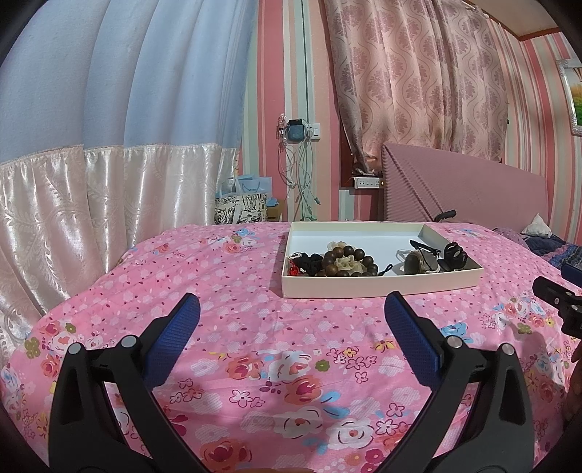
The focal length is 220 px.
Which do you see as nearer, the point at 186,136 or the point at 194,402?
the point at 194,402

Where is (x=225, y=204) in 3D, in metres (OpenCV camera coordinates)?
(-0.243, -0.101, 0.808)

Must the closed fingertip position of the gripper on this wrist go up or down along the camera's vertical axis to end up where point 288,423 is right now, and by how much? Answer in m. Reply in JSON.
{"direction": "down", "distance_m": 0.108}

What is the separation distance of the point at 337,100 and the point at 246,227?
935 mm

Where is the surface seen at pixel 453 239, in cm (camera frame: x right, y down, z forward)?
(39.5, 1.8, 44.3)

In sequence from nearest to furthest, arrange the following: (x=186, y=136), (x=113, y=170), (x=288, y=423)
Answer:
(x=288, y=423) → (x=113, y=170) → (x=186, y=136)

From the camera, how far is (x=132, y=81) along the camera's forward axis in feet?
0.978

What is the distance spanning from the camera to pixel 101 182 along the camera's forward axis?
11.71 inches

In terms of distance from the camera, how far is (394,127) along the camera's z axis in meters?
1.075

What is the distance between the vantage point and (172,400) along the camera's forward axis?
13.0 centimetres

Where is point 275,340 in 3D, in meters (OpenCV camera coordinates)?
(-0.017, 0.114, 0.216)

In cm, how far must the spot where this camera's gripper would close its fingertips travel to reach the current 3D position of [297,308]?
15.3

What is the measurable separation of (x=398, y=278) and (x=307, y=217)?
39.44 inches

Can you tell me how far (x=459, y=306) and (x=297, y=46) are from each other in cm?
138.3

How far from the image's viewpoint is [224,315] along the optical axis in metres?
0.253

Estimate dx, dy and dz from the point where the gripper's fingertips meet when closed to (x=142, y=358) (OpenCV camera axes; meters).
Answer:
(-0.050, 0.008, -0.076)

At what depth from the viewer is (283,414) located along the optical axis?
0.428 feet

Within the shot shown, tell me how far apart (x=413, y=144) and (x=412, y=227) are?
0.903m

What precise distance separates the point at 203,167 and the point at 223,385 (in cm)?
62.5

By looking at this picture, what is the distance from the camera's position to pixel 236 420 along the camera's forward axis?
0.123m

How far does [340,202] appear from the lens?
1236 millimetres

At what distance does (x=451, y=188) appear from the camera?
1.073m

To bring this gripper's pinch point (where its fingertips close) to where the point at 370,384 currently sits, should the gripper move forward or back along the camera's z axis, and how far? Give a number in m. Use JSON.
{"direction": "forward", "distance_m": 0.023}

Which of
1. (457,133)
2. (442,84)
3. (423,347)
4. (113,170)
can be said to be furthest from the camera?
(457,133)

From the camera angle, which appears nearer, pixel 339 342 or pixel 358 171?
pixel 339 342

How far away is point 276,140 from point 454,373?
1.231 metres

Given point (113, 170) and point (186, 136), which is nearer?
point (113, 170)
